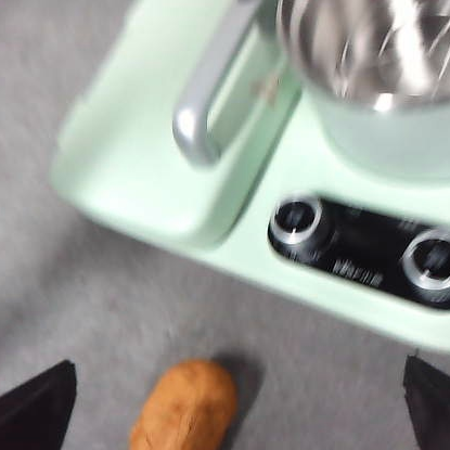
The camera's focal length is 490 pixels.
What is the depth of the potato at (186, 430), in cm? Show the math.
Actual size: about 5.7 cm
Opposite edges: (143, 408), (218, 446)
Apparent size = sqrt((218 - 143)^2 + (446 - 408)^2) = 84 px
Depth = focal length * actual size / apparent size = 490 * 5.7 / 84 = 33.2 cm
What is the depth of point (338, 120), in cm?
26.6
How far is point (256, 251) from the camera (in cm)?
32.2
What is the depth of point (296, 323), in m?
0.35
